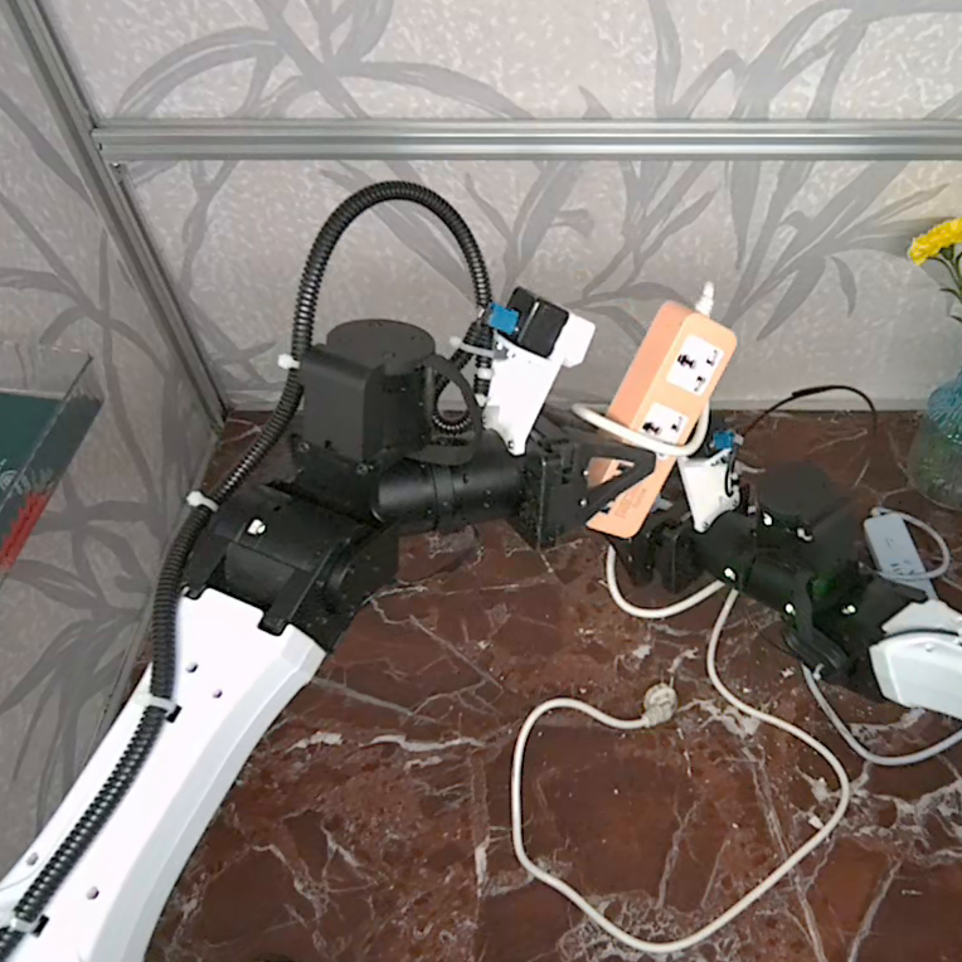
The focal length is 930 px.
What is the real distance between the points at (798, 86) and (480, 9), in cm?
32.4
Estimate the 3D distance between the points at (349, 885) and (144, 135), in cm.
76.7
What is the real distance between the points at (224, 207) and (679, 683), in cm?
72.8
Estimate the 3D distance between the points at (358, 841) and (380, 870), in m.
0.036
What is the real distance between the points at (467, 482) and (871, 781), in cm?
57.6
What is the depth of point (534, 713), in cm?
85.3
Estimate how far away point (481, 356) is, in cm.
54.1
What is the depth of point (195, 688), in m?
0.430
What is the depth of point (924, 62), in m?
0.924
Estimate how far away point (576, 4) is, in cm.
87.8
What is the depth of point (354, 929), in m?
0.823
